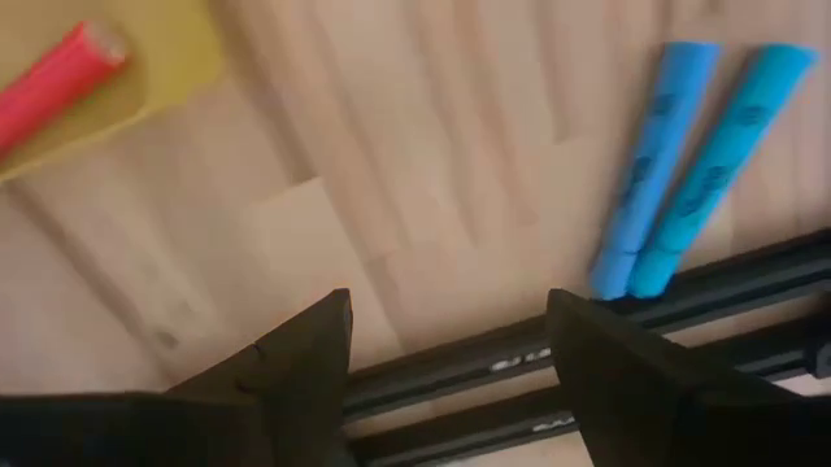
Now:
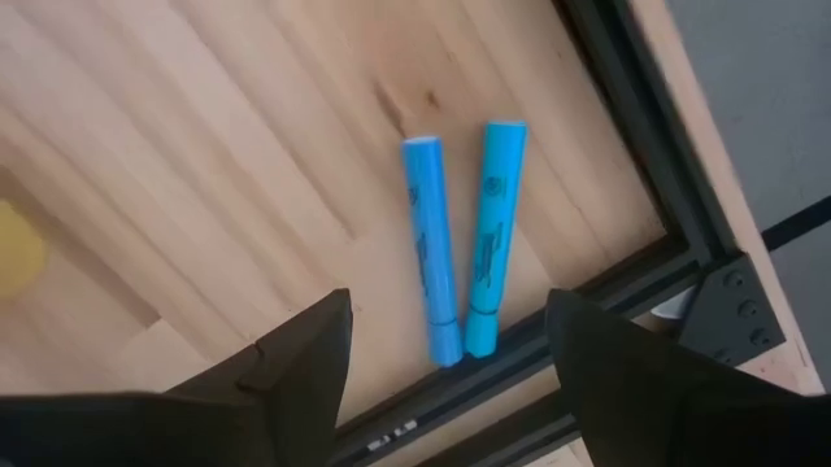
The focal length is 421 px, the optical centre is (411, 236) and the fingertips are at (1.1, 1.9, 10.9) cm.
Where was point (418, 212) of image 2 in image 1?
[663, 125]
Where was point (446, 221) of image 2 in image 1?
[683, 142]
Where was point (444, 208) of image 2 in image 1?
[688, 127]
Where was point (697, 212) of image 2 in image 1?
out of view
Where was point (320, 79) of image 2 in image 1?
out of view
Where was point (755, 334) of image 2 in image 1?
out of view
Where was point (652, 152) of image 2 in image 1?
out of view
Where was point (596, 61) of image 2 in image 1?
out of view
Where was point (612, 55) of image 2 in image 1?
out of view
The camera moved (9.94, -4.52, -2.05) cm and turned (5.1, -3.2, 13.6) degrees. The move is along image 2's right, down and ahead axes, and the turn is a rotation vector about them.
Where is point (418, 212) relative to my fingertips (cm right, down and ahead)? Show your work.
Match in image 1: (663, 125)
Lens distortion: small
Without the rotation = (663, 125) rotated by (-5.1, 3.2, -13.6) degrees = (659, 102)
Disparity in x = 659 − 418 = 241 px
Pixels from centre = 659 − 411 = 248 px
Depth = (focal length × move right − pixels from centre × move ahead) / disparity = (421 × 9.94 − 248 × (-2.05)) / 241 = (4184.74 − (-508.4)) / 241 = 4693.14 / 241 = 19.5 cm
Right of the camera = (x − centre x) × depth / focal length = (418 − 411) × 19.5 / 421 = 0.3 cm
Down from the camera = (y − centre y) × depth / focal length = (212 − 236) × 19.5 / 421 = -1.1 cm
Offset = (right, down, depth) − fingertips = (0.3, -1.1, 19.5) − (1.1, 1.9, 10.9) = (-0.8, -3.0, 8.6) cm
If I closed now, would that point be between the fingertips? no
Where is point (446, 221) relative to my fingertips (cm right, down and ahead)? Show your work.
Match in image 1: (683, 142)
Lens distortion: small
Without the rotation = (683, 142) rotated by (-5.1, 3.2, -13.6) degrees = (684, 113)
Disparity in x = 684 − 446 = 238 px
Pixels from centre = 684 − 411 = 273 px
Depth = (focal length × move right − pixels from centre × move ahead) / disparity = (421 × 9.94 − 273 × (-2.05)) / 238 = (4184.74 − (-559.65)) / 238 = 4744.39 / 238 = 19.9 cm
Right of the camera = (x − centre x) × depth / focal length = (446 − 411) × 19.9 / 421 = 1.7 cm
Down from the camera = (y − centre y) × depth / focal length = (221 − 236) × 19.9 / 421 = -0.7 cm
Offset = (right, down, depth) − fingertips = (1.7, -0.7, 19.9) − (1.1, 1.9, 10.9) = (0.6, -2.6, 9.0) cm
If I closed now, would that point be between the fingertips? no
